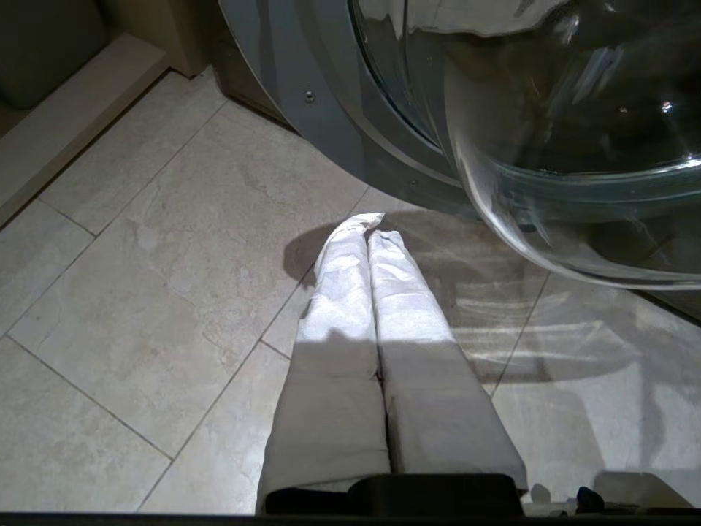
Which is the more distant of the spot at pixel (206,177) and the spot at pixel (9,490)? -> My answer is the spot at pixel (206,177).
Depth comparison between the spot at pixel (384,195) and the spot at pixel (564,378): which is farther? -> The spot at pixel (384,195), it's more distant.
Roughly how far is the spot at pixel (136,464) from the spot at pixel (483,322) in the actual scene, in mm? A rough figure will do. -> It comes to 563 mm.
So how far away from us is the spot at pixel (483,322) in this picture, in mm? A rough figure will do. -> Looks like 772 mm.
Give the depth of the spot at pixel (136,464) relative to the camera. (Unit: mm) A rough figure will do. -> Approximately 642 mm.
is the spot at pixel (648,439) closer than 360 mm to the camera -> No.
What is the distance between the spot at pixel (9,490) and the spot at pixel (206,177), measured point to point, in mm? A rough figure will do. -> They're about 568 mm apart.
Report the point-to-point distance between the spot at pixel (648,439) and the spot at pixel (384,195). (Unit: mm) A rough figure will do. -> My estimate is 557 mm.
